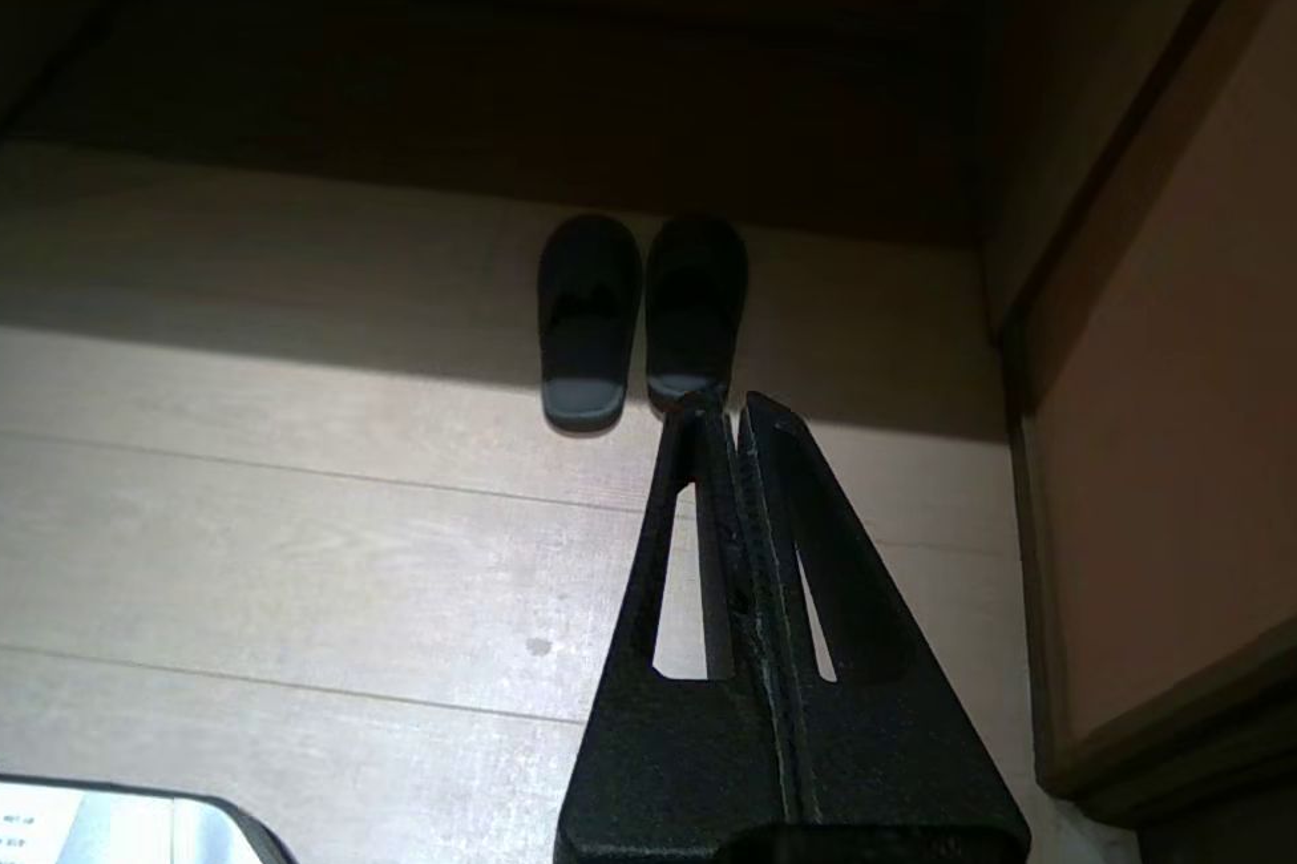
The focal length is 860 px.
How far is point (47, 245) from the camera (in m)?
0.925
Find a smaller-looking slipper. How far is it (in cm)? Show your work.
Position in the image: (589, 262)
Edges: (538, 323), (634, 323)
Size in pixels = 634 - 538 = 96 px
Physical size ≈ 9.8 cm
Depth = focal length · physical size / size in pixels = 860 · 9.8 / 96 = 87.8 cm
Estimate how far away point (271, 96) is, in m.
1.064
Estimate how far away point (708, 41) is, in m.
1.167
